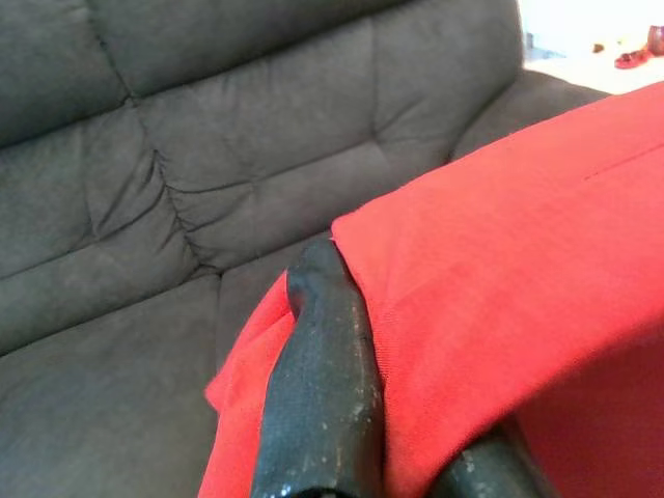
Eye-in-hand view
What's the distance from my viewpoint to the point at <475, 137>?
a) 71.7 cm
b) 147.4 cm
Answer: a) 71.7 cm
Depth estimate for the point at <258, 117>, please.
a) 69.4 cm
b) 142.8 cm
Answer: a) 69.4 cm
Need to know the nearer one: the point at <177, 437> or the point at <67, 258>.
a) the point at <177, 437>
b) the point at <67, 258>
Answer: a) the point at <177, 437>
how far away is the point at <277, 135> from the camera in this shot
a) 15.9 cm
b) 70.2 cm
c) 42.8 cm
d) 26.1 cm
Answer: b) 70.2 cm
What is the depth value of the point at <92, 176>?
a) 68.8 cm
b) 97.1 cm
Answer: a) 68.8 cm
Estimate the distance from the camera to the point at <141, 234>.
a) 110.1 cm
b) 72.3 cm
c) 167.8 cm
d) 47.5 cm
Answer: b) 72.3 cm
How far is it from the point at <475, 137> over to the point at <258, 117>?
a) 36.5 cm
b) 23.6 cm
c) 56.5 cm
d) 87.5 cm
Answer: a) 36.5 cm
